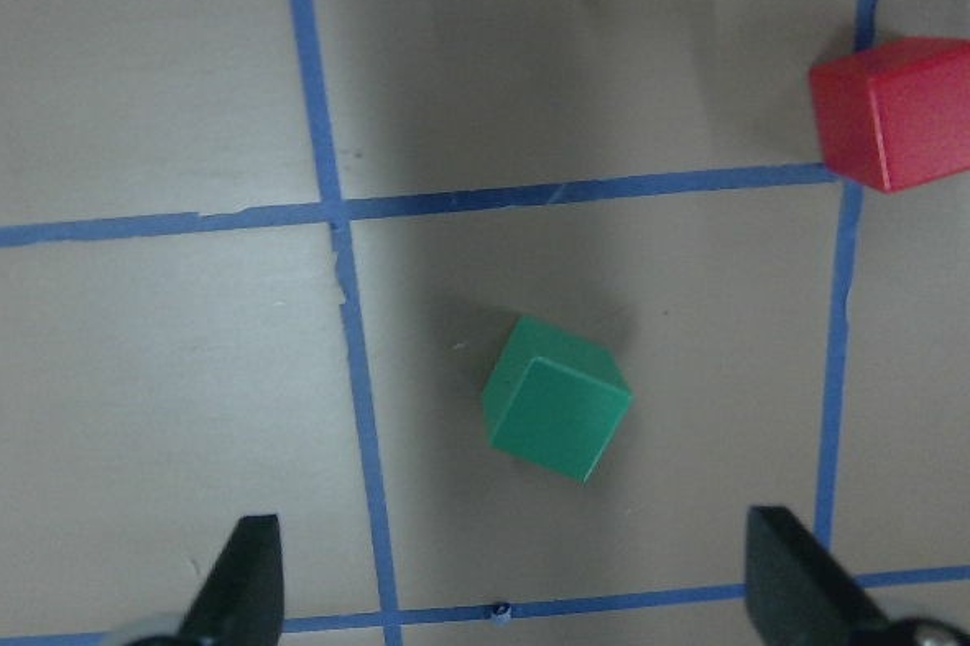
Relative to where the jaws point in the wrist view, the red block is 10.1 cm up.
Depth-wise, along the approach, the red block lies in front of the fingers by 15.0 cm.
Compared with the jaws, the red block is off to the right.
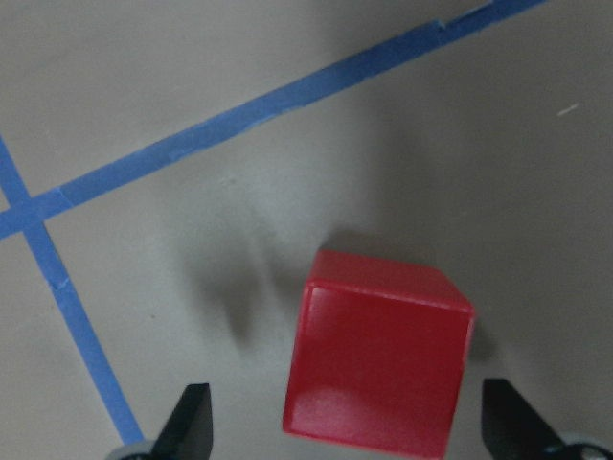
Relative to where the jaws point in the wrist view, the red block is 3.5 cm up.
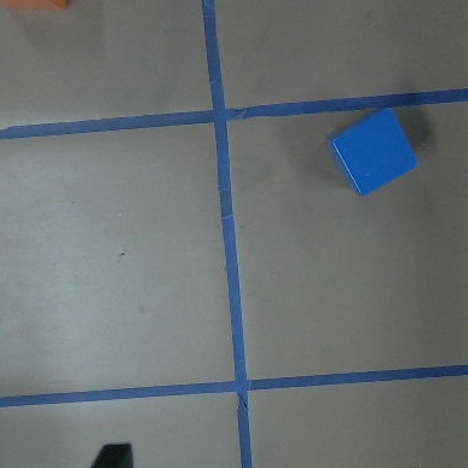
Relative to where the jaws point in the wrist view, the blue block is 10.3 cm up.
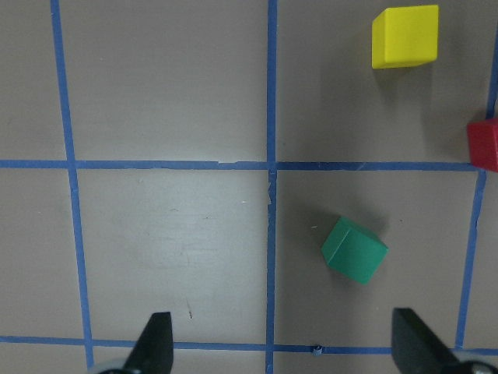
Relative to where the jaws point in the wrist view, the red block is 9.1 cm up.
